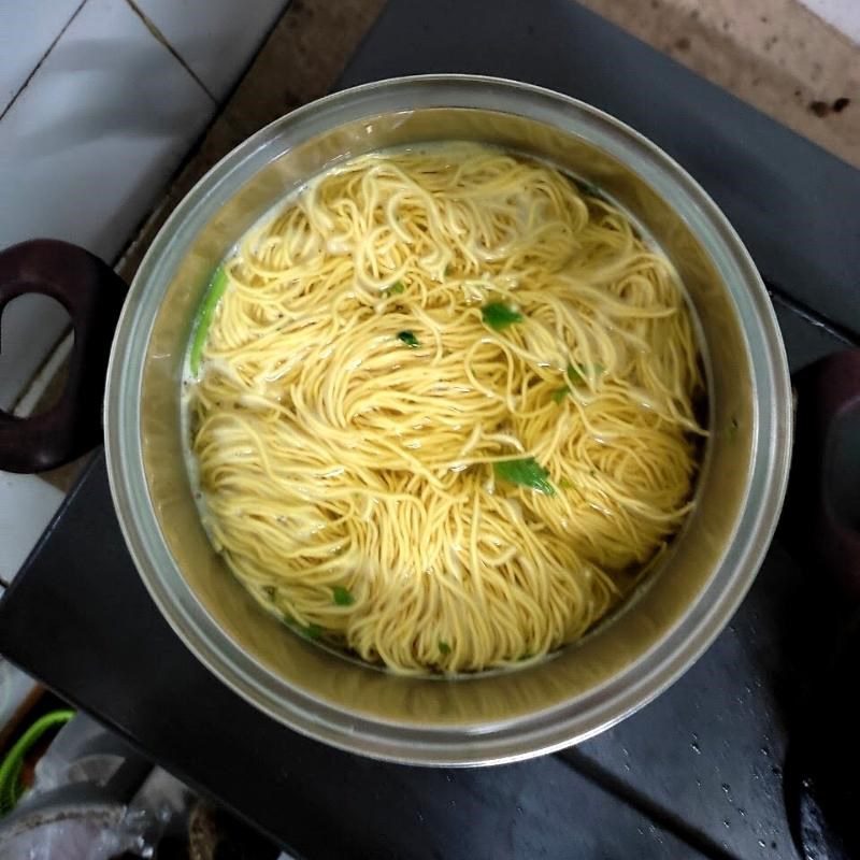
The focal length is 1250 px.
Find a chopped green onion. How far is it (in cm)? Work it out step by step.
Location: (206, 316)
Edge pixels: (191, 372), (223, 266)
Size in pixels = sqrt((223 - 191)^2 + (372 - 266)^2) = 111 px
True size ≈ 3.5 cm
Depth = focal length * true size / size in pixels = 1250 * 3.5 / 111 = 39.4 cm
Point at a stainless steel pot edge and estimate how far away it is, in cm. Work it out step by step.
Location: (552, 720)
Edge pixels: (122, 521), (788, 387)
Size in pixels = sqrt((788 - 122)^2 + (521 - 387)^2) = 679 px
True size ≈ 19.5 cm
Depth = focal length * true size / size in pixels = 1250 * 19.5 / 679 = 35.9 cm
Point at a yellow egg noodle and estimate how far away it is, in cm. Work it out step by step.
Location: (447, 410)
Edge pixels: (378, 659), (512, 156)
Size in pixels = sqrt((512 - 378)^2 + (659 - 156)^2) = 521 px
True size ≈ 16.5 cm
Depth = focal length * true size / size in pixels = 1250 * 16.5 / 521 = 39.6 cm
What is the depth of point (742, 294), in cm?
36.3
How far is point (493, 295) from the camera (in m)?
0.400
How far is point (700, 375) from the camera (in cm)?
39.7
